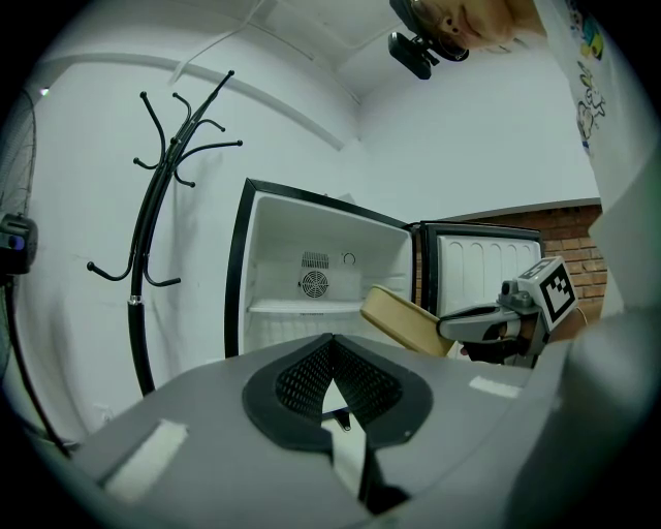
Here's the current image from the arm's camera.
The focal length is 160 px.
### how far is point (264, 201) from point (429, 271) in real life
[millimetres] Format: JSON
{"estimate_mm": 375}

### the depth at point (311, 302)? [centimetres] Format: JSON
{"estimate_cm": 45.1}

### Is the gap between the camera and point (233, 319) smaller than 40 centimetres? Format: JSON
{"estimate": true}

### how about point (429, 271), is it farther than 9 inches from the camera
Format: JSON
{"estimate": true}

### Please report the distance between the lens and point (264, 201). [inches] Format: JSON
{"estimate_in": 9.8}

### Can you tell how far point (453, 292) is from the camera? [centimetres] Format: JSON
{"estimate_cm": 31.2}

